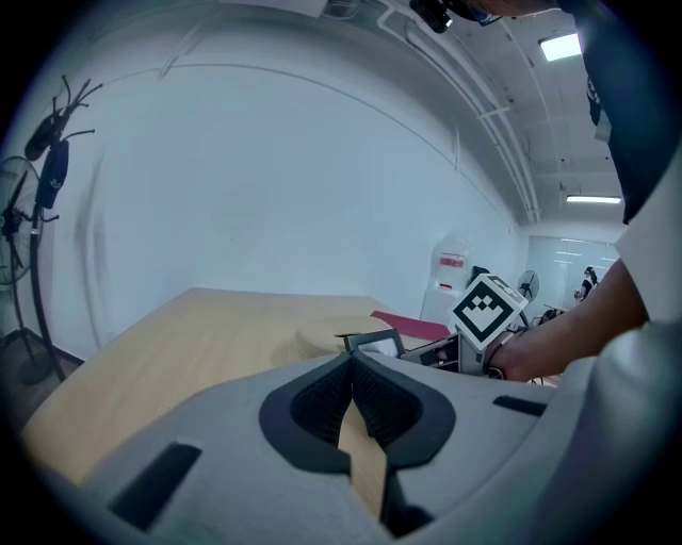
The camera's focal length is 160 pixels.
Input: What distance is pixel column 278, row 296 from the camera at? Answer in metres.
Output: Looks like 0.778 metres.
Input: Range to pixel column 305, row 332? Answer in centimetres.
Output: I'd estimate 29.7 centimetres.
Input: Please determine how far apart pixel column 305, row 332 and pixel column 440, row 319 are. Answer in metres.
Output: Roughly 1.255 metres.
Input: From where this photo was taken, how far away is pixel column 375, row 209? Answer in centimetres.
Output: That's 100.6 centimetres.
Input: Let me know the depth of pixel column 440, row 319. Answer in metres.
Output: It's about 1.183 metres away.
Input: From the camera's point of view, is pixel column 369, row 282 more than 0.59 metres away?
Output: yes
